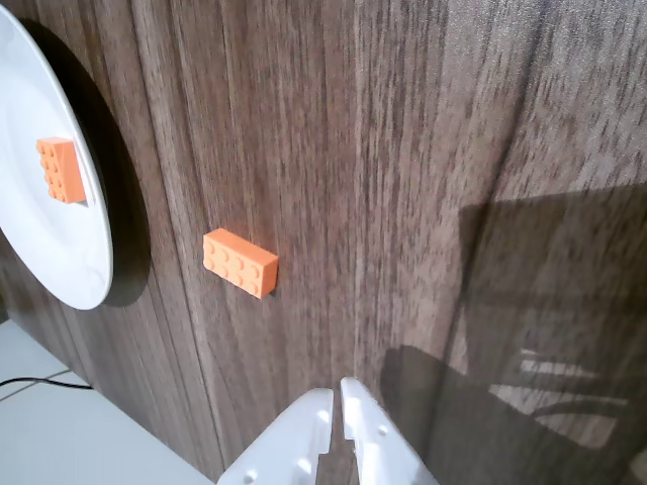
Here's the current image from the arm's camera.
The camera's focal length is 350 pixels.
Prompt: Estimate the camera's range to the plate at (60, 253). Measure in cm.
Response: Approximately 27.2 centimeters

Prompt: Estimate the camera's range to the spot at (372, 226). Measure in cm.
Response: Approximately 12.1 centimeters

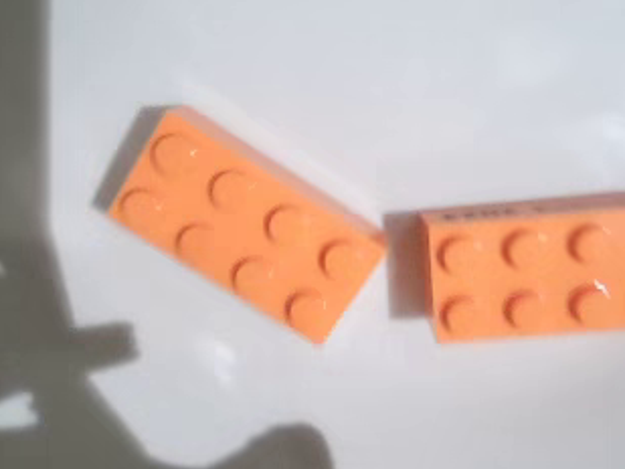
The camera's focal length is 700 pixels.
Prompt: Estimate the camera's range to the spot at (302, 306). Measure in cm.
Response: Approximately 10.3 centimeters

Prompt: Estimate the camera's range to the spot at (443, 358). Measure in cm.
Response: Approximately 11.4 centimeters

